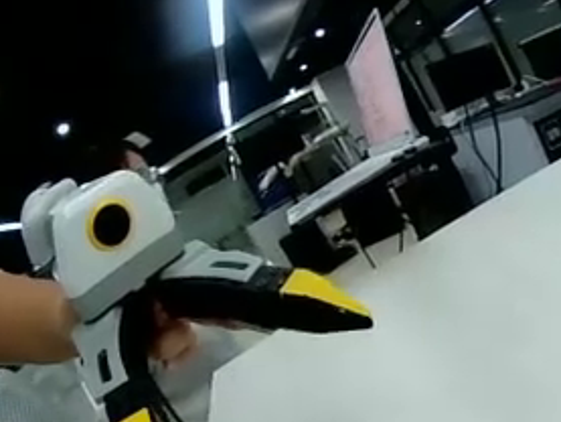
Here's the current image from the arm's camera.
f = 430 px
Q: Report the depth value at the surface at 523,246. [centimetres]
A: 36.3 centimetres
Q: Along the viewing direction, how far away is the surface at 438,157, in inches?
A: 29.1 inches
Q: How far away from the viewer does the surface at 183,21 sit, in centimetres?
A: 340.0 centimetres
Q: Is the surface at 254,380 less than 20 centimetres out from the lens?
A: nope
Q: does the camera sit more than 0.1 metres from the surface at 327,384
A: yep
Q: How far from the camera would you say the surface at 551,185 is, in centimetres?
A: 48.8 centimetres
